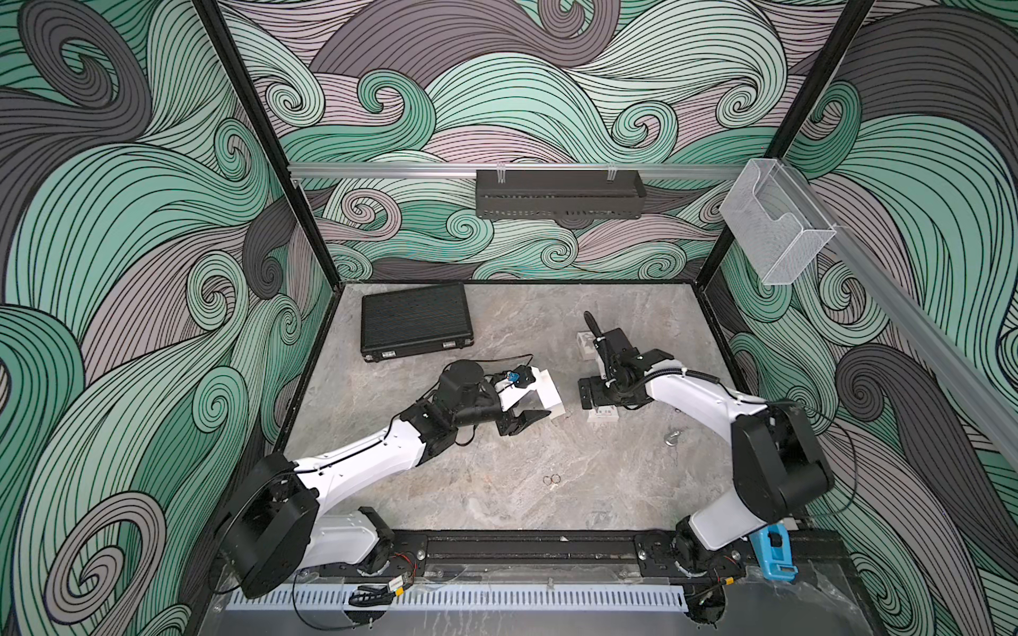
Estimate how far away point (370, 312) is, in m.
1.081
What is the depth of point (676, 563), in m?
0.729
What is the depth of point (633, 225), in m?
1.127
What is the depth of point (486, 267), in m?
1.236
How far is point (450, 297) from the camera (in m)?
1.117
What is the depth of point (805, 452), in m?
0.461
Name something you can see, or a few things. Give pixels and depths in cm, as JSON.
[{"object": "black corner frame post", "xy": [303, 206], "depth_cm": 104.3}, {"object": "black base rail", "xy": [509, 553], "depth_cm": 76.3}, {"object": "black ribbed briefcase", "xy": [405, 322], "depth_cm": 104.8}, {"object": "white slotted cable duct", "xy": [292, 597], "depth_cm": 69.5}]
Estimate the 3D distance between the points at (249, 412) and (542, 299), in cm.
81.5
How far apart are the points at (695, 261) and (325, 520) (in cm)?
119.4
